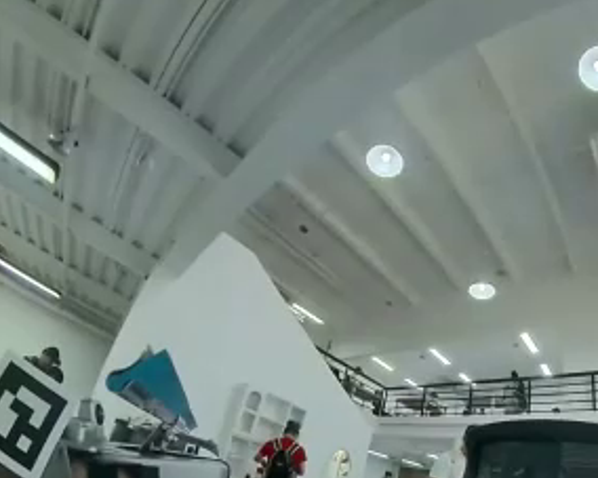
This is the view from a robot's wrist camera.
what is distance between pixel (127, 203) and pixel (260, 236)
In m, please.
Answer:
3.76
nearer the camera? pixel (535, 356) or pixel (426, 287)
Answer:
pixel (535, 356)
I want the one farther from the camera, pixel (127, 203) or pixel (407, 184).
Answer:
pixel (407, 184)
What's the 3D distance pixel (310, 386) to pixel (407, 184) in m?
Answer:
3.66
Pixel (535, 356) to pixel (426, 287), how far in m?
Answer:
2.77
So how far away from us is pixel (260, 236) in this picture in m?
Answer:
6.63
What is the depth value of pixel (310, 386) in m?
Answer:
4.45
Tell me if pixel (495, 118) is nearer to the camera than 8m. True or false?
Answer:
True
